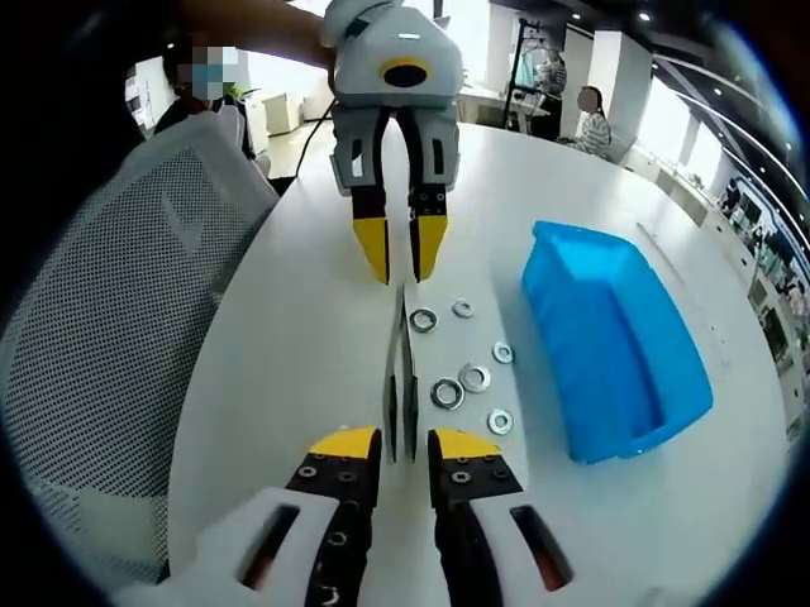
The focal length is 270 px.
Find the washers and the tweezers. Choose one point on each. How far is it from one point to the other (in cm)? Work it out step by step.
Washers: pixel (446, 395), depth ≈ 14.7 cm
Tweezers: pixel (409, 381), depth ≈ 15.1 cm
Offset across the image ≈ 2.2 cm
Depth offset = 15.1 − 14.7 = 0.4 cm
Distance = √(offset across the image² + depth offset²) = √(2.2² + 0.4²) = 2.2 cm
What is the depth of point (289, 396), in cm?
14.0
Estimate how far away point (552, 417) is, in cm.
13.6
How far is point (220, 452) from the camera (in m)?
0.112
